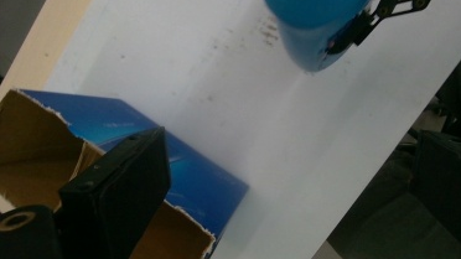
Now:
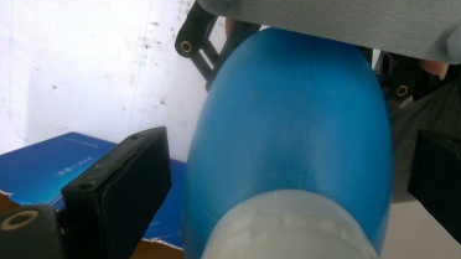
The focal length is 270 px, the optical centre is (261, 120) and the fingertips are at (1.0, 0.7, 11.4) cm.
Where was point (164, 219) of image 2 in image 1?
[186, 193]
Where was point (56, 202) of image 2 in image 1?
[102, 145]
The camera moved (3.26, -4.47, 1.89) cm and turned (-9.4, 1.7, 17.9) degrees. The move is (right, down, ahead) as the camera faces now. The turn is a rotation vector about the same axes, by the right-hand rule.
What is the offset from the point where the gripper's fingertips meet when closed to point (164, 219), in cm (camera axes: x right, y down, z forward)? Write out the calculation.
Same point in image 1: (186, 193)
Lens distortion: small
With the camera's turn undone = (186, 193) rotated by (9.4, -1.7, -17.9) degrees = (199, 168)
Disparity in y = 168 − 219 = -51 px
Pixels from centre = 168 − 120 = 48 px
Depth = (focal length × move down − pixels from centre × move ahead) ÷ disparity = (270 × (-4.47) − 48 × 1.89) ÷ (-51) = (-1206.9 − 90.72) ÷ (-51) = -1297.62 ÷ (-51) = 25.4 cm
Right of the camera ≈ -9.3 cm
Down from the camera ≈ 9.5 cm
From the fingertips = (right, down, depth) − fingertips = (-9.3, 9.5, 25.4) − (1.0, 0.7, 11.4) = (-10.3, 8.8, 14.0) cm
If I closed now, would that point be between the fingertips? no
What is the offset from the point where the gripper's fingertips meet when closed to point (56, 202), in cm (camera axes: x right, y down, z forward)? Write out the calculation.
Same point in image 1: (102, 145)
Lens distortion: small
With the camera's turn undone = (102, 145) rotated by (9.4, -1.7, -17.9) degrees = (103, 150)
Disparity in y = 150 − 202 = -52 px
Pixels from centre = 150 − 120 = 30 px
Depth = (focal length × move down − pixels from centre × move ahead) ÷ disparity = (270 × (-4.47) − 30 × 1.89) ÷ (-52) = (-1206.9 − 56.7) ÷ (-52) = -1263.6 ÷ (-52) = 24.3 cm
Right of the camera ≈ -18.7 cm
Down from the camera ≈ 7.5 cm
From the fingertips = (right, down, depth) − fingertips = (-18.7, 7.5, 24.3) − (1.0, 0.7, 11.4) = (-19.7, 6.8, 12.9) cm
If I closed now, would that point be between the fingertips? no
